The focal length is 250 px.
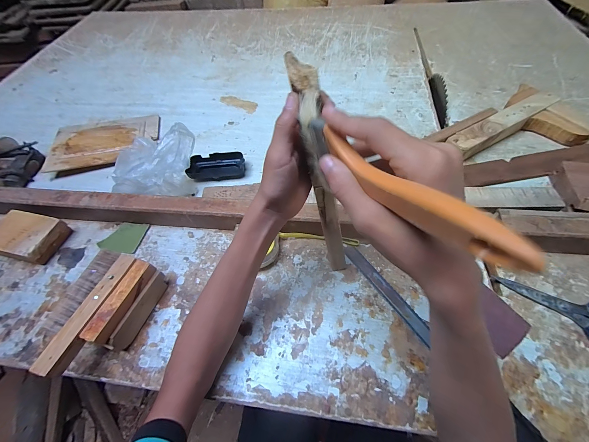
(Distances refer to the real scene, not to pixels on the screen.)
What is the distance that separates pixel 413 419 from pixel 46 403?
4.050 feet

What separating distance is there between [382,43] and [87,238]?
902mm

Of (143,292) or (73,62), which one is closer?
(143,292)

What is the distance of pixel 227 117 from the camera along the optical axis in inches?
24.29

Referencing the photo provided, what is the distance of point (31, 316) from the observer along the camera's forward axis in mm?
384

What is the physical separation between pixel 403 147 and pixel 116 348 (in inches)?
15.68

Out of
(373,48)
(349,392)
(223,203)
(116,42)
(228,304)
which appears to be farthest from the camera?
(116,42)

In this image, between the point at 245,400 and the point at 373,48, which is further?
the point at 373,48

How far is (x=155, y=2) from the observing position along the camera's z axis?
1609 millimetres

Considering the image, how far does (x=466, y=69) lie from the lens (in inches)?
25.90

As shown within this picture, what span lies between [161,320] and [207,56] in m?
0.779

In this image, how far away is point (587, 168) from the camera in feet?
1.347

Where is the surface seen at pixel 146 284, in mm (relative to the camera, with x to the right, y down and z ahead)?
(-204, 88, 351)

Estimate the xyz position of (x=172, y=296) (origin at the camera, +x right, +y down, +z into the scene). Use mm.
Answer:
(-182, 113, 381)

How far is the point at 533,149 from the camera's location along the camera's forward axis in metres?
0.490

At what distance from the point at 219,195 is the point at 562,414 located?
0.525 meters

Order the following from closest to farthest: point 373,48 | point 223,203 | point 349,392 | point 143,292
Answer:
point 349,392 < point 143,292 < point 223,203 < point 373,48

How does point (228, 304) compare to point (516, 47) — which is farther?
point (516, 47)

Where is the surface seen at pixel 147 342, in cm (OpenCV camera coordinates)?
(-20.1, 16.6, 34.9)

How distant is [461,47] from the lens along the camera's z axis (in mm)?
729

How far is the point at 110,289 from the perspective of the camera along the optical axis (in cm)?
33.2

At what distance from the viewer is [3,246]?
0.411m

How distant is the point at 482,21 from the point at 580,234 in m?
0.830
